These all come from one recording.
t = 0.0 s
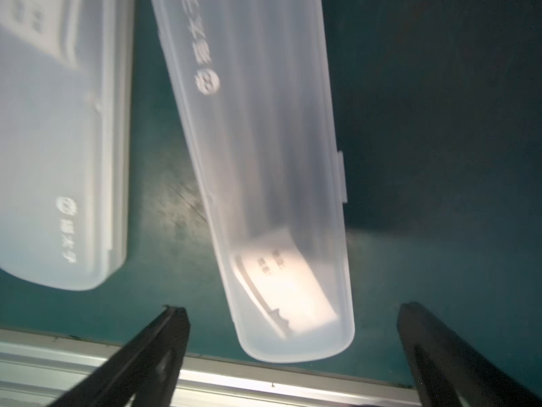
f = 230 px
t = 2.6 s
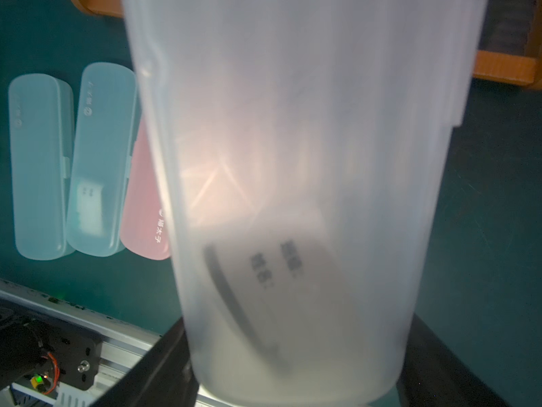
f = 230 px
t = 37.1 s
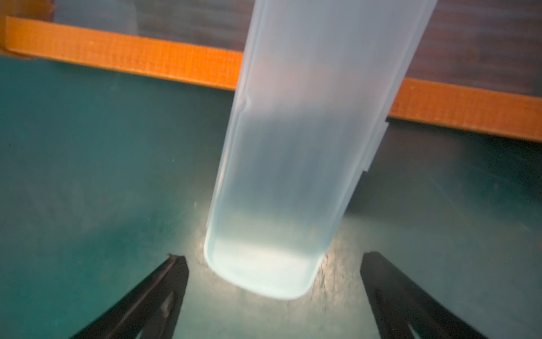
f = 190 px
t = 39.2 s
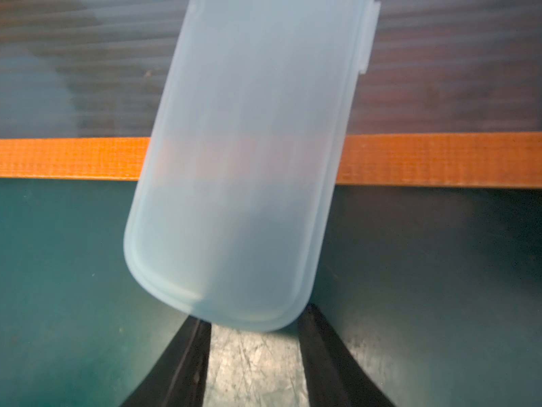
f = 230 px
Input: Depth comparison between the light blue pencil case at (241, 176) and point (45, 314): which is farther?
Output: point (45, 314)
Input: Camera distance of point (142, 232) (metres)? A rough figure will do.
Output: about 0.09 m
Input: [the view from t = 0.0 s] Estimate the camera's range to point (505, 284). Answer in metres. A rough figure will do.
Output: about 0.14 m
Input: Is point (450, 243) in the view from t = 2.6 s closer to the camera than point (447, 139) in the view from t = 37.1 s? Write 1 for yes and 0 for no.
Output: 0
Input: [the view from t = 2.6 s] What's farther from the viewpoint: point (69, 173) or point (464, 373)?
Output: point (69, 173)
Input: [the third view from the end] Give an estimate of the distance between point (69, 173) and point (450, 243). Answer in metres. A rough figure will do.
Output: about 0.47 m
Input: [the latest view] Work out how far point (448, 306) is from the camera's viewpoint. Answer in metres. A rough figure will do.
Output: about 0.12 m
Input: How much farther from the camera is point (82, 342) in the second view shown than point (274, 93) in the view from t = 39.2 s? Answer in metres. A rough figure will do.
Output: 0.23 m
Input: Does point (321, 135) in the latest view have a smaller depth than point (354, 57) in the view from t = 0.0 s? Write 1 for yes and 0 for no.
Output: 1
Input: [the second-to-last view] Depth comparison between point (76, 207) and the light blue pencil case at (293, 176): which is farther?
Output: point (76, 207)
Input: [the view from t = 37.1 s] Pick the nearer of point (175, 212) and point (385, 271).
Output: point (385, 271)
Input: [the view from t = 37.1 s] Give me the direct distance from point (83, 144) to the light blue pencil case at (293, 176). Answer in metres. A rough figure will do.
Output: about 0.16 m
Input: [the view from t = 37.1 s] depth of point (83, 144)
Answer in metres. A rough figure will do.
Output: about 0.15 m
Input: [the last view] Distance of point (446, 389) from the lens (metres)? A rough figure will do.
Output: about 0.11 m
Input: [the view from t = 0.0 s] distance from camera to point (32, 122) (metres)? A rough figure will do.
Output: about 0.14 m
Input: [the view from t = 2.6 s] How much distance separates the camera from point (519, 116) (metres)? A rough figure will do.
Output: about 0.21 m
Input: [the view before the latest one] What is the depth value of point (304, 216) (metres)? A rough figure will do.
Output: about 0.12 m
